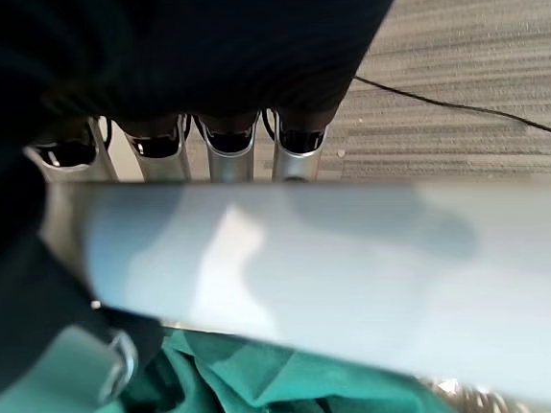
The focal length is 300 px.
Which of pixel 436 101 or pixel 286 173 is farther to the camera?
pixel 436 101

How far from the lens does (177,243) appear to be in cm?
6.9

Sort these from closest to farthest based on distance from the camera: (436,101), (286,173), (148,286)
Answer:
(148,286) → (286,173) → (436,101)

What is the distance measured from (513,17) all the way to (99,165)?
0.79m

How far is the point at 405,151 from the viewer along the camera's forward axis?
630mm

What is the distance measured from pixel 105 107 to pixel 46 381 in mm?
64

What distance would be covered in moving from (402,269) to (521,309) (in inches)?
0.72

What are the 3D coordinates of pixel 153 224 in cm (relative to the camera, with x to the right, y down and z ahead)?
(-2.9, 0.4, 7.2)

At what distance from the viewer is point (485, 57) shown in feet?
1.96

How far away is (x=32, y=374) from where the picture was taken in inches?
2.66

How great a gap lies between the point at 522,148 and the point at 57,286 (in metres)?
0.70

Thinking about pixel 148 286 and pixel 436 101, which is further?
pixel 436 101

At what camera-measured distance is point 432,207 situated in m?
0.05

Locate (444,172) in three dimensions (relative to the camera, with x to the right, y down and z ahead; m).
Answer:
(0.327, -0.066, 0.593)

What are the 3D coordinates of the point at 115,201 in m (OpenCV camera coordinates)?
(-0.042, -0.001, 0.079)

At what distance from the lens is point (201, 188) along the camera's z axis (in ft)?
0.24

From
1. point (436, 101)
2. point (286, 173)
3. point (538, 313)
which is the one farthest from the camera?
point (436, 101)

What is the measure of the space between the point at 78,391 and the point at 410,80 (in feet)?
2.41

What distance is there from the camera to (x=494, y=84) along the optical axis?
583 mm

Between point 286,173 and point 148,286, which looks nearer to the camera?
point 148,286

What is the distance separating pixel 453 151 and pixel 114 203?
0.65 metres

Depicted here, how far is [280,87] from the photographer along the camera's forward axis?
66 mm

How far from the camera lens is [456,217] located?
5.2 centimetres
